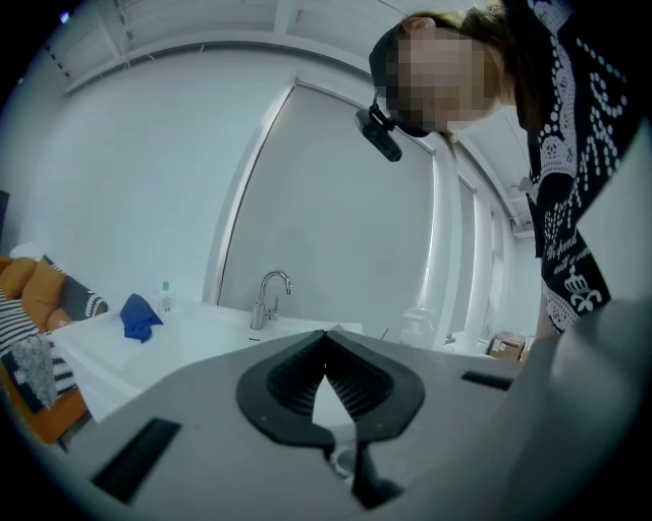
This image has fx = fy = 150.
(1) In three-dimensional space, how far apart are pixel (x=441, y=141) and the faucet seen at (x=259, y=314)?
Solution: 226.7 cm
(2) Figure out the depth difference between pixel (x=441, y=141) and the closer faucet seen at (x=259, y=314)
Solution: 62.4 cm
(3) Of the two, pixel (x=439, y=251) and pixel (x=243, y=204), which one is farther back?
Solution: pixel (x=439, y=251)
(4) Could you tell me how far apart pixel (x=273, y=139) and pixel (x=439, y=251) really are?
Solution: 159.7 cm
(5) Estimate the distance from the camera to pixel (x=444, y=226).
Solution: 119.4 cm
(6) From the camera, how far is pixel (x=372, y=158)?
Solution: 106.1 cm
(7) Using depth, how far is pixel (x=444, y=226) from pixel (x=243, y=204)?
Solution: 162.3 cm
